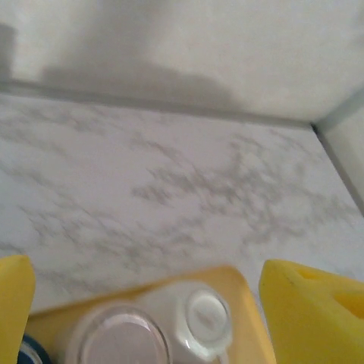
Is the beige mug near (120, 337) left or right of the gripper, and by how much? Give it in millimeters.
left by 21

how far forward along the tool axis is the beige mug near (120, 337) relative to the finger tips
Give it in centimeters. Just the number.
6.7

